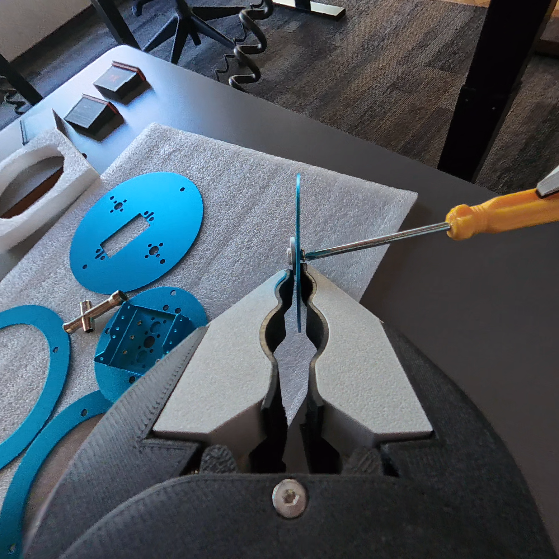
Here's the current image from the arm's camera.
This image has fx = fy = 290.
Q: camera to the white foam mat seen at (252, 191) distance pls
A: ~0.240 metres
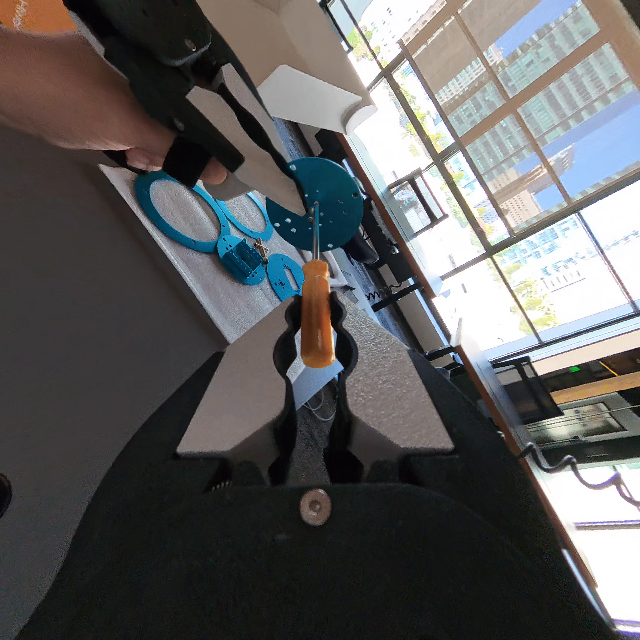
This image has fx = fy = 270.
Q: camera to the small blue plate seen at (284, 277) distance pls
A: ~0.449 metres
